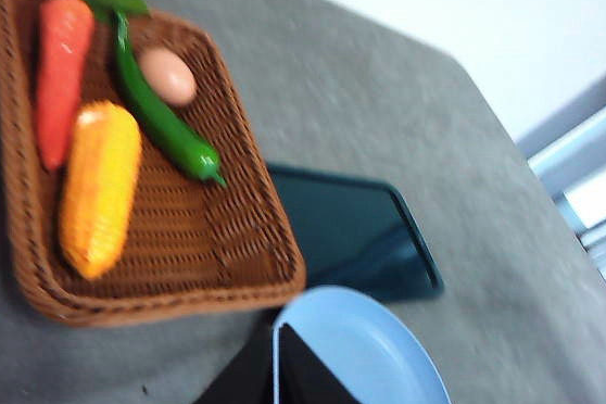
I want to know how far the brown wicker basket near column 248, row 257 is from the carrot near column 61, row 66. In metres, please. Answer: 0.197 metres
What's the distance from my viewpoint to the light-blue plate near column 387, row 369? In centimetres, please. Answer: 45.4 centimetres
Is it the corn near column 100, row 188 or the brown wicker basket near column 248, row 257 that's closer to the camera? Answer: the corn
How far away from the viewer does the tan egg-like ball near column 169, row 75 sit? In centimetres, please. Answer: 43.6 centimetres
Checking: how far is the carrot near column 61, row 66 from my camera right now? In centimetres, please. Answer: 36.0 centimetres
